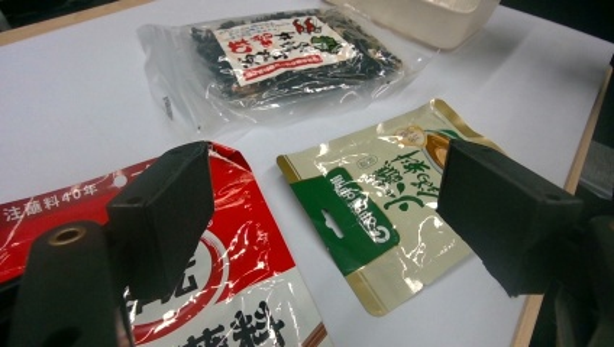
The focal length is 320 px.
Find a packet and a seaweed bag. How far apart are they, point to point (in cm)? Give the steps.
Packet: at (249, 68), depth ≈ 29.5 cm
Seaweed bag: at (364, 178), depth ≈ 23.8 cm
Difference across the image ≈ 14.1 cm
Depth difference = 29.5 - 23.8 = 5.7 cm
Total distance = sqrt(difference across the image^2 + depth difference^2) = sqrt(14.1^2 + 5.7^2) = 15.2 cm
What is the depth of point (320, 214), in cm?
21.7
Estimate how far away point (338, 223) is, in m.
0.22
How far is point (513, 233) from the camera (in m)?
0.08
